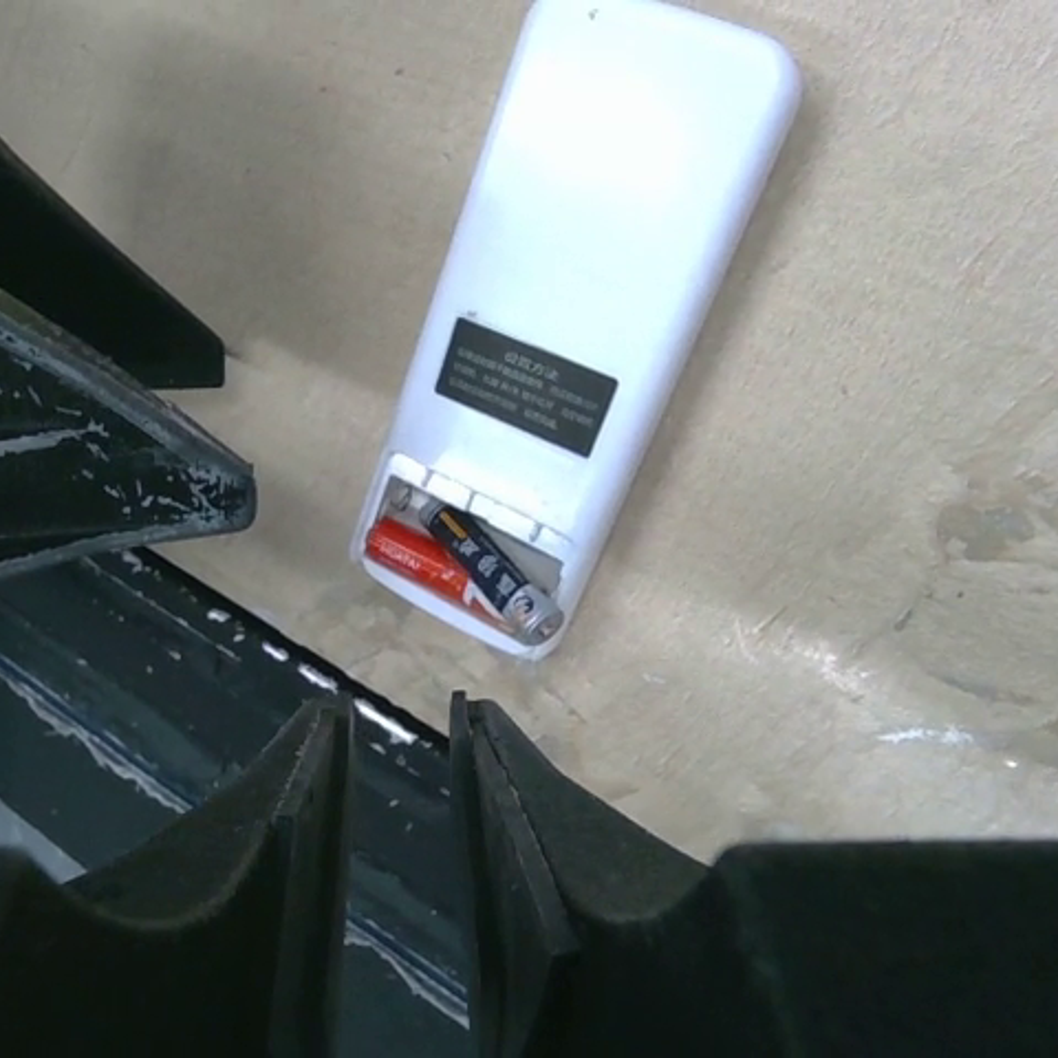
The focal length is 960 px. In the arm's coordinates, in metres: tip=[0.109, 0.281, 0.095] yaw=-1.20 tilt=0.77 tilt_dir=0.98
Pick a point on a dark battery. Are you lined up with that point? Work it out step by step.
Dark battery: pixel (494, 578)
Where the gripper would land if lowered straight down: (543, 617)
Error right in the image ≈ -0.012 m
Error up in the image ≈ 0.007 m
Image right, in the arm's axes = (cos(yaw), sin(yaw)) = (cos(-1.20), sin(-1.20)) = (0.362, -0.932)
Image up, in the arm's axes = (-sin(yaw), cos(yaw)) = (0.932, 0.362)
Move = error right × image right + error up × image up = -0.012 × (0.362, -0.932) + 0.007 × (0.932, 0.362) = (0.002, 0.014) m
New position = tip + move = (0.109, 0.281) + (0.002, 0.014) = (0.111, 0.295) m
Distance to move = √(0.002² + 0.014²) = 0.014 m
Lined up (within 0.02 m)? 0.014 < 0.02, so yes
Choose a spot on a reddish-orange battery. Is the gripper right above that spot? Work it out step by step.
Reddish-orange battery: pixel (417, 560)
Where the gripper would land if lowered straight down: (543, 617)
Error right in the image ≈ -0.034 m
Error up in the image ≈ 0.008 m
Image right, in the arm's axes = (cos(yaw), sin(yaw)) = (cos(-1.20), sin(-1.20)) = (0.362, -0.932)
Image up, in the arm's axes = (-sin(yaw), cos(yaw)) = (0.932, 0.362)
Move = error right × image right + error up × image up = -0.034 × (0.362, -0.932) + 0.008 × (0.932, 0.362) = (-0.005, 0.035) m
New position = tip + move = (0.109, 0.281) + (-0.005, 0.035) = (0.104, 0.316) m
Distance to move = √((-0.005)² + 0.035²) = 0.035 m
Lined up (within 0.02 m)? 0.035 ≥ 0.02, so no
